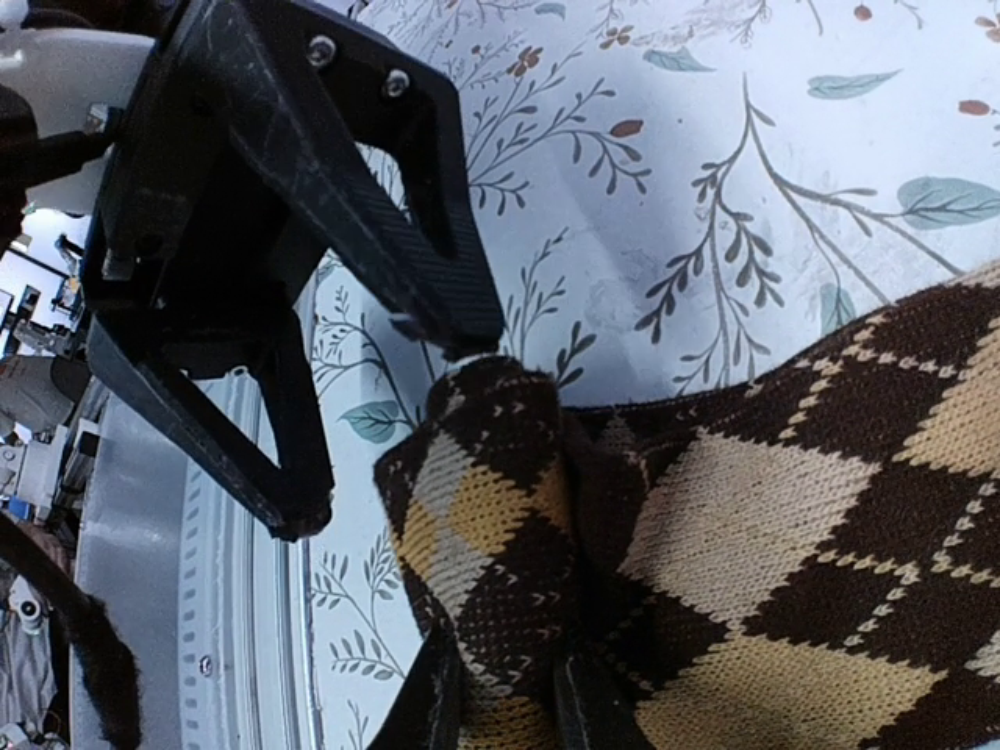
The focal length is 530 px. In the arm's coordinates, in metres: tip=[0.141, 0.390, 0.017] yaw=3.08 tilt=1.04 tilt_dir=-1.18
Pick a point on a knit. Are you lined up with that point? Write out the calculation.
Knit: at (772, 550)
Going straight down, the gripper lands at: (509, 643)
Offset right in the image ≈ 0.050 m
Offset up in the image ≈ 0.012 m
Image right, in the arm's axes = (cos(yaw), sin(yaw)) = (cos(3.08), sin(3.08)) = (-0.998, 0.062)
Image up, in the arm's axes = (-sin(yaw), cos(yaw)) = (-0.062, -0.998)
Move = offset right × image right + offset up × image up = 0.050 × (-0.998, 0.062) + 0.012 × (-0.062, -0.998) = (-0.051, -0.009) m
Target = tip + move = (0.141, 0.390) + (-0.051, -0.009) = (0.090, 0.381) m
Length of the move = √((-0.051)² + (-0.009)²) = 0.052 m
Lined up (within 0.02 m)? 0.052 ≥ 0.02, so no
